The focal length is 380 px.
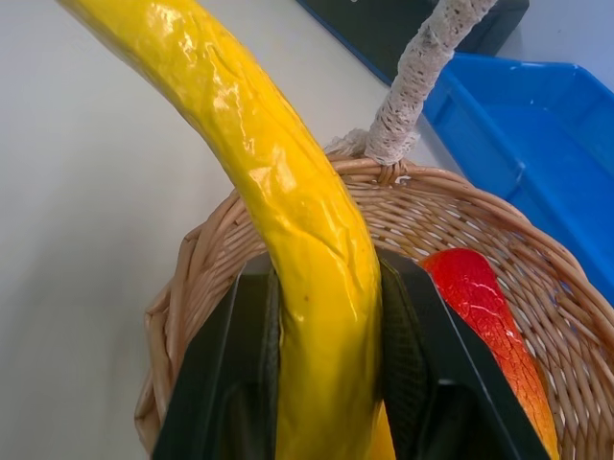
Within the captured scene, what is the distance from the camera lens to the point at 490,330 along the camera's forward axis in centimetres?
15.5

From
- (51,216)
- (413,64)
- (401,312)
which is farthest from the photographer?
(51,216)

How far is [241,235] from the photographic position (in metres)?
0.17

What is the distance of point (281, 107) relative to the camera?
7.7cm

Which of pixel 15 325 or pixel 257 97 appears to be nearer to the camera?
pixel 257 97

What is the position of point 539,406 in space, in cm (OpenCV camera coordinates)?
(9.7, 7.3, 14.9)

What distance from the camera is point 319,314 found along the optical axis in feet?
0.23

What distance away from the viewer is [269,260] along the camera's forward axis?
0.261 ft

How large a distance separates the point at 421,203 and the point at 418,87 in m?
0.07

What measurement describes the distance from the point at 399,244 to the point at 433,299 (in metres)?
0.16

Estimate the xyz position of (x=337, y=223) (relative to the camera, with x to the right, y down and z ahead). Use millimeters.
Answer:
(7, -1, 73)

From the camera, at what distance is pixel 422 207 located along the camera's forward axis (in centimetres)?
21.0

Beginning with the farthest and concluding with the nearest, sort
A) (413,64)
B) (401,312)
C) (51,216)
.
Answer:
(51,216), (413,64), (401,312)

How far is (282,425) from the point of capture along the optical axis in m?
0.07

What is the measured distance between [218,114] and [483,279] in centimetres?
14.5

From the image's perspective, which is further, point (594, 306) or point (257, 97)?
point (594, 306)

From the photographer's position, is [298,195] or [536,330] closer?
[298,195]

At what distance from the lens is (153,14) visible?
7.0 centimetres

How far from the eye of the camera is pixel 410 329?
0.06 metres

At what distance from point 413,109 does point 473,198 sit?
0.07 meters

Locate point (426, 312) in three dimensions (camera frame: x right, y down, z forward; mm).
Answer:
(22, 15, 64)

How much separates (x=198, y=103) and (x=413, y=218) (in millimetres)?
166
